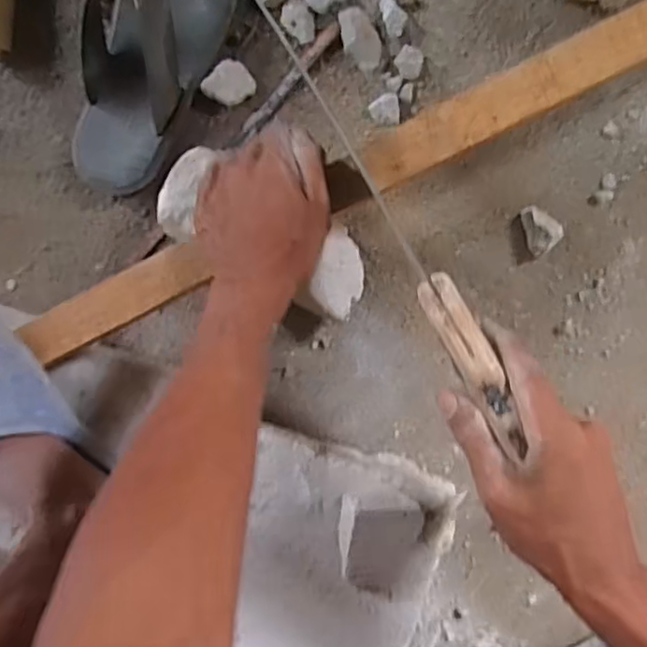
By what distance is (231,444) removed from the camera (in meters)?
0.320

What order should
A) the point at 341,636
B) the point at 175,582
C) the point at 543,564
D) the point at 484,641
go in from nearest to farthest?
the point at 175,582
the point at 543,564
the point at 341,636
the point at 484,641

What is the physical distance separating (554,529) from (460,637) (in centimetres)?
33.5

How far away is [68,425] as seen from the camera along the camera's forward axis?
496 millimetres

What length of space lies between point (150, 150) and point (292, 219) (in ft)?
0.774

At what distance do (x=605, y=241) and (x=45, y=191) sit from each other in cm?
53.2

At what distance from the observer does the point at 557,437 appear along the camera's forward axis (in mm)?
347

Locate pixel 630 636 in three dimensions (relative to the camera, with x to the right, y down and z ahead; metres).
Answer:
(0.155, 0.158, 0.326)

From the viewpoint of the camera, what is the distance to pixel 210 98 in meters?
0.603

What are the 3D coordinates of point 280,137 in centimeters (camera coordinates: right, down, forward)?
(-3.1, -13.2, 46.0)

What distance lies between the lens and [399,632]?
544 millimetres

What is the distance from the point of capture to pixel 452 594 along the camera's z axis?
61.7 centimetres

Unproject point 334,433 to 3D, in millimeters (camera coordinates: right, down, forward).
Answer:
(10, 105, 618)

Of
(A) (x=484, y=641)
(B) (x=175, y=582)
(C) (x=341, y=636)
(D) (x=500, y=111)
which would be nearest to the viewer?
(B) (x=175, y=582)

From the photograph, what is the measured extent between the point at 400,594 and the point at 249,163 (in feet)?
1.201

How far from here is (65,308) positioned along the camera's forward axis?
512mm

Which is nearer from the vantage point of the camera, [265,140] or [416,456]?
[265,140]

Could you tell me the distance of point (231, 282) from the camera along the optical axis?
41.6 cm

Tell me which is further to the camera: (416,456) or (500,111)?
(416,456)

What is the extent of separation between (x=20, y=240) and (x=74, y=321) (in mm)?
189

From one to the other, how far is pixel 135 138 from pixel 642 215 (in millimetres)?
462

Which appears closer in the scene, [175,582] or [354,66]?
[175,582]

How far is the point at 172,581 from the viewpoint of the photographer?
0.841ft
